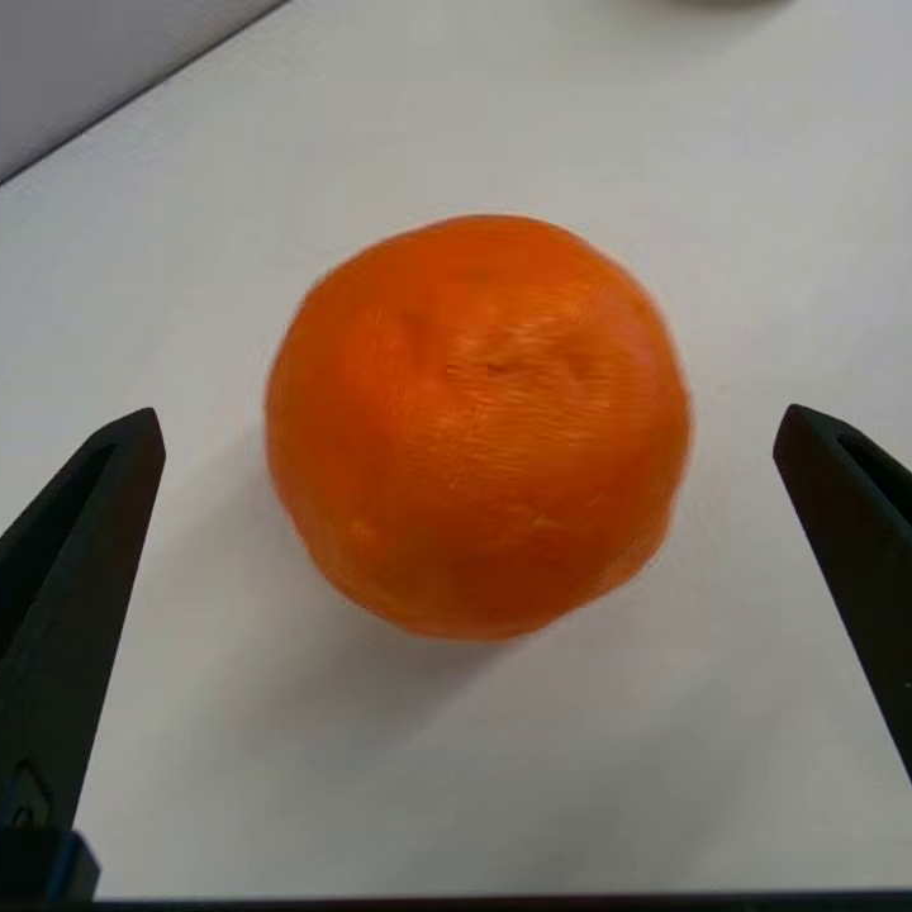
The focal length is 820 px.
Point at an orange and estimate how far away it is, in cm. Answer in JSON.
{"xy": [478, 424], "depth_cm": 12.0}
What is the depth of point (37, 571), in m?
0.091
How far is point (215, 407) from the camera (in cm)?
19.5
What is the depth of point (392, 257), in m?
0.131
